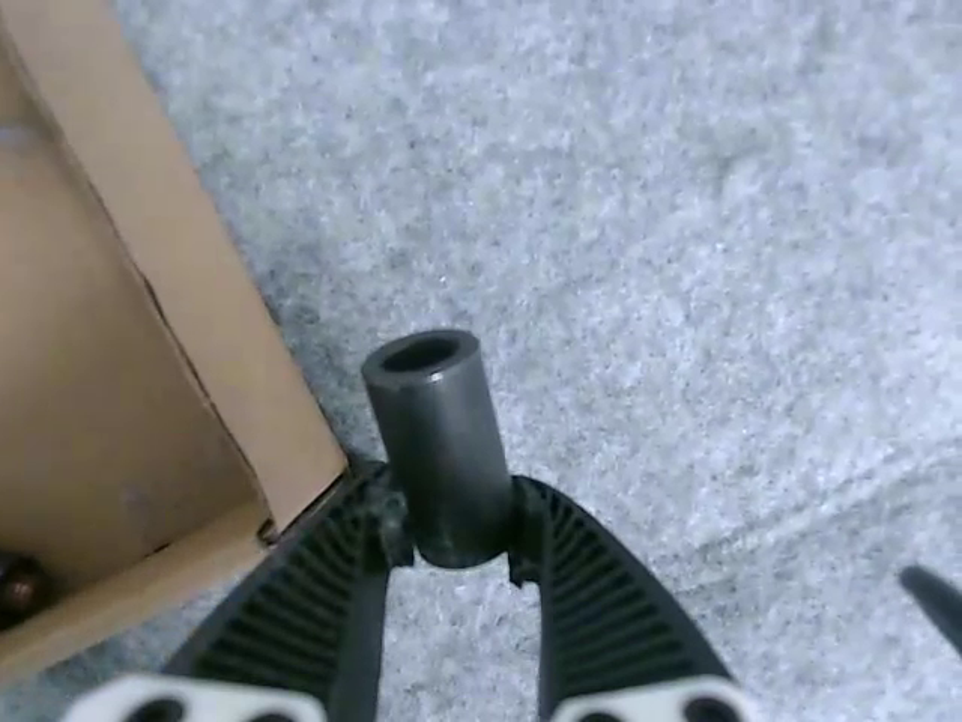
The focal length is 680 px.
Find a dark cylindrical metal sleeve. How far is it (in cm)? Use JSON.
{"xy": [426, 379], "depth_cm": 10.1}
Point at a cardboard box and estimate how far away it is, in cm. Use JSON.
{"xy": [166, 432], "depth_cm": 17.6}
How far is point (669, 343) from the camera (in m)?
0.166
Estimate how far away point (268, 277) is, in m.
0.173
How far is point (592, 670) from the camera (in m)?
0.081
